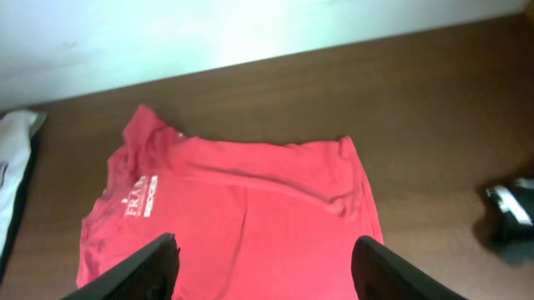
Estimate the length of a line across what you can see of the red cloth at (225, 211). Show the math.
Physical size ~ 63.7 cm
Opposite edges: (103, 195), (381, 233)
Size in the image = sqrt((381 - 103)**2 + (233 - 195)**2) = 281 px
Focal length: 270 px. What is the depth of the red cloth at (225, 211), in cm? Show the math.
Depth = focal length * physical size / size in the image = 270 * 63.7 / 281 = 61.2 cm
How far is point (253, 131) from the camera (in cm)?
66.2
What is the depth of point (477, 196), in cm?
50.1
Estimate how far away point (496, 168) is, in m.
0.515
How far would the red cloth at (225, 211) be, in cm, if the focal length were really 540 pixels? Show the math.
Depth = focal length * physical size / size in the image = 540 * 63.7 / 281 = 122.4 cm
